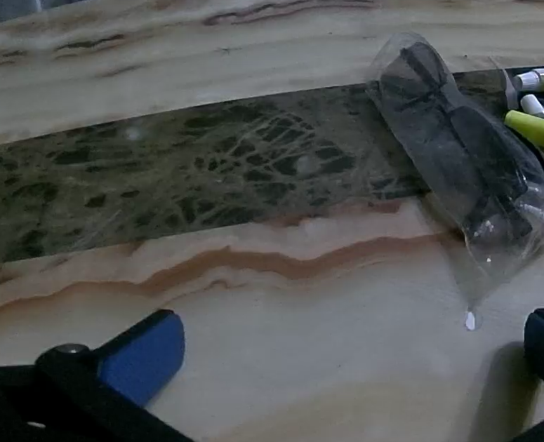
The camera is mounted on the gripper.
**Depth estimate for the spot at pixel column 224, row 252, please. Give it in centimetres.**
It's roughly 19.2 centimetres from the lens.

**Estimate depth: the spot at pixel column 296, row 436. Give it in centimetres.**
Maybe 13.5 centimetres.

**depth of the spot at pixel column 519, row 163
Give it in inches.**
It's roughly 6.8 inches from the lens.

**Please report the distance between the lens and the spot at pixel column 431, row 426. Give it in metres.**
Estimated at 0.131 metres.

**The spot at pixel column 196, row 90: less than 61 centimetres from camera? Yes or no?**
Yes

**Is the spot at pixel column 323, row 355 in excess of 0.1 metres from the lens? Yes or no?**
Yes

